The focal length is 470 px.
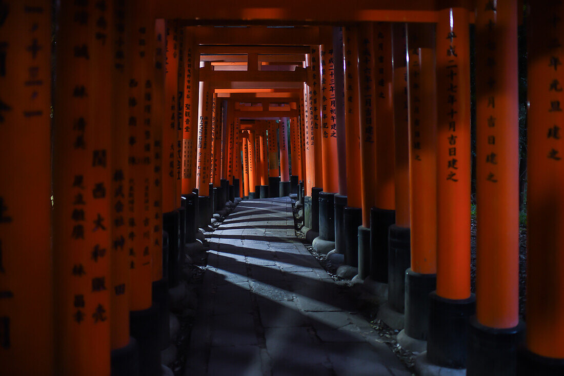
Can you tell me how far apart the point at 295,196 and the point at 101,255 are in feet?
57.0

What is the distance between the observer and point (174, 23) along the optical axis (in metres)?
5.41

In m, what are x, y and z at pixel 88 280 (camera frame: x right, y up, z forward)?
(-0.88, -0.42, 2.13)

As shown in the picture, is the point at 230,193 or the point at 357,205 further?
the point at 230,193

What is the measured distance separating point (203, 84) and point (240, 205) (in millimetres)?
6678

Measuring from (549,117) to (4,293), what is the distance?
2648 mm

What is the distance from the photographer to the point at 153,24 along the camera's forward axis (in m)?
3.12

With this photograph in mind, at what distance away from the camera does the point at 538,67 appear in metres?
2.47

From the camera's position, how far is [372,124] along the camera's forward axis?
5.39 meters

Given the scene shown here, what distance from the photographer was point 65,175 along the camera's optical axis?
2109 mm

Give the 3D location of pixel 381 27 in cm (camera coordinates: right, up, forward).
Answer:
(105, 168, 492)

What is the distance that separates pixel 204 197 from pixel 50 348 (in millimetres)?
8887

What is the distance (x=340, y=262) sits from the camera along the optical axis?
268 inches

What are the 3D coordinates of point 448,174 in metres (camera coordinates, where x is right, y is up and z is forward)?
(1.14, 0.09, 3.21)

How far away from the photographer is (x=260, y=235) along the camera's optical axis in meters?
9.61

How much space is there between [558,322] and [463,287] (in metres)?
0.90

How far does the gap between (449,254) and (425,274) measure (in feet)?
2.15

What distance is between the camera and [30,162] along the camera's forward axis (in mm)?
1814

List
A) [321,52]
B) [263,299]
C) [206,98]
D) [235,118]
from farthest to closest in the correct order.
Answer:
1. [235,118]
2. [206,98]
3. [321,52]
4. [263,299]

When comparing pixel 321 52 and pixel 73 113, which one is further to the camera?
pixel 321 52

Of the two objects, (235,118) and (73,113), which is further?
(235,118)

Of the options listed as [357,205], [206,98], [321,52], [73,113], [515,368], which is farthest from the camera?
[206,98]

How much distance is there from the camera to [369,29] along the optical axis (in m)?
5.29
